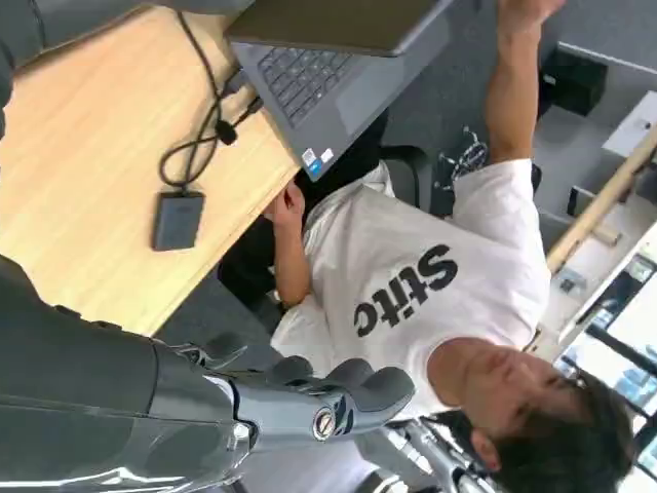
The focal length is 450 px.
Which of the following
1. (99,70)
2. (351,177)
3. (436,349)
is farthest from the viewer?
(351,177)

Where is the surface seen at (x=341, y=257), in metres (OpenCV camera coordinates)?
(0.023, 0.021, 0.881)

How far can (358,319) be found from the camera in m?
0.813

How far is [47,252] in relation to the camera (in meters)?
0.403

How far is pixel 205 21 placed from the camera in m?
0.392

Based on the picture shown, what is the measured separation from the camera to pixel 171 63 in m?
0.390

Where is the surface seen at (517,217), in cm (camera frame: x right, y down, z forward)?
(30.5, -4.7, 74.1)

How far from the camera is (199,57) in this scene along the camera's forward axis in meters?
0.407

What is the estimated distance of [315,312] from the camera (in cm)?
88.8

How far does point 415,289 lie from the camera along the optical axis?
30.70 inches

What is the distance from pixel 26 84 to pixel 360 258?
62.7cm

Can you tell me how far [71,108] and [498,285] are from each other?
2.118 feet

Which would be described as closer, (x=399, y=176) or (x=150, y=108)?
(x=150, y=108)

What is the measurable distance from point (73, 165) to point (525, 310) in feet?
2.173

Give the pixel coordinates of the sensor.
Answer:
(176,220)

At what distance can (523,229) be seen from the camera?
29.28 inches
